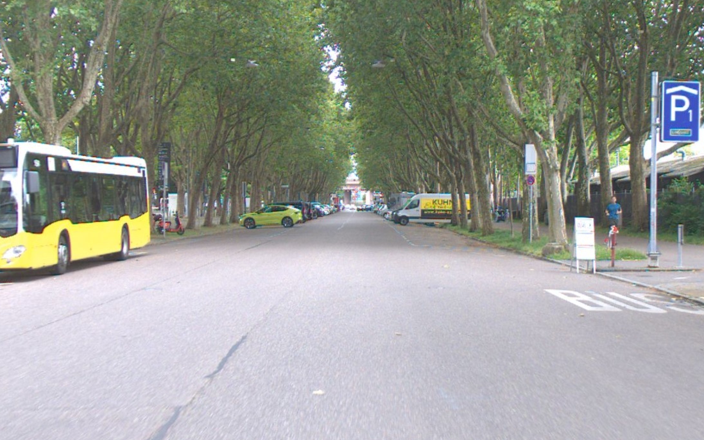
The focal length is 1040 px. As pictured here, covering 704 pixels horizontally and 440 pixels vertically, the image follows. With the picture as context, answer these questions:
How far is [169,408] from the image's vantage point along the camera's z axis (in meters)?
7.96

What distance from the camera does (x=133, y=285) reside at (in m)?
21.4

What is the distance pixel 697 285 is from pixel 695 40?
122 feet

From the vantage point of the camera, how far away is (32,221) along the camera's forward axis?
905 inches

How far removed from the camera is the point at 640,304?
17.3m

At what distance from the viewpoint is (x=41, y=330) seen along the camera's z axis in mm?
13627

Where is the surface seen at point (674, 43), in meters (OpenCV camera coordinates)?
(15.29, -7.97, 48.39)

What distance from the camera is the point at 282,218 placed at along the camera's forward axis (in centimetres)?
7597

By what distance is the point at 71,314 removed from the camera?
15510mm

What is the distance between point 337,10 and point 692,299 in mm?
26338

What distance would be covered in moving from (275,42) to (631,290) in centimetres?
3357

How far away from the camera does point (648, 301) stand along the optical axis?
58.9ft

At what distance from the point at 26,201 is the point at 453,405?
17189 mm

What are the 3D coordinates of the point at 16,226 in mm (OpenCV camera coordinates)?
(-7351, 119, 23015)

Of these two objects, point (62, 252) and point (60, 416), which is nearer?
point (60, 416)

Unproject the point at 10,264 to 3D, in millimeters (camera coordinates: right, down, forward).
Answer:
(-7435, 929, 22927)

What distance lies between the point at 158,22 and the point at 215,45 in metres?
3.86

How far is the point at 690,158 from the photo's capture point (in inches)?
2892

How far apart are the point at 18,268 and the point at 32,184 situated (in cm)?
179
